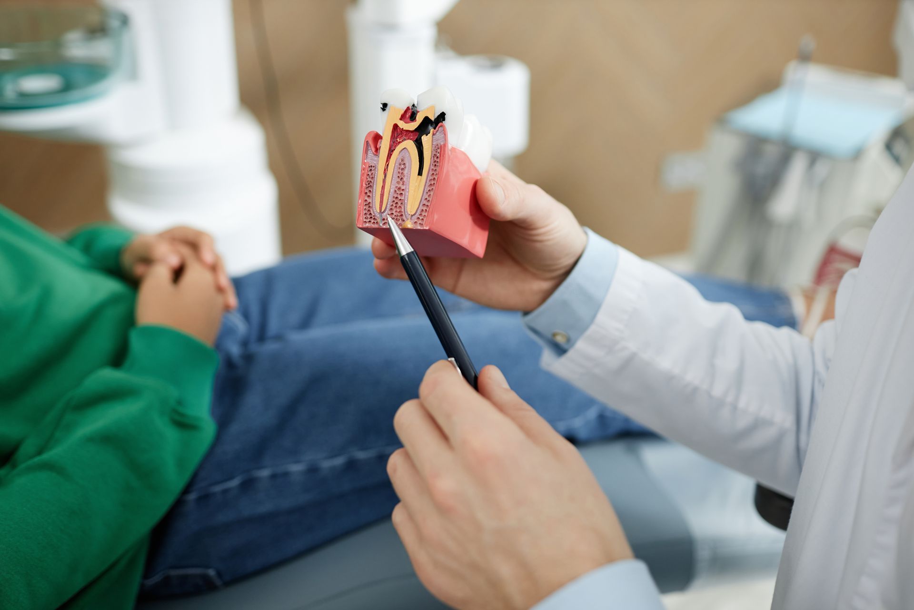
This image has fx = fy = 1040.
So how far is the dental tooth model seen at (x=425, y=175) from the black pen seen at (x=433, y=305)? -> It comes to 10cm.
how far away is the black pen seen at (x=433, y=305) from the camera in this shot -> Roughly 65cm.
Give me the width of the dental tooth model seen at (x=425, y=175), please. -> Roughly 9cm.
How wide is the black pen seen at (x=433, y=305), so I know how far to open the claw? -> Looks like 1cm.
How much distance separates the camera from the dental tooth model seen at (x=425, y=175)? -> It's roughly 68cm from the lens.
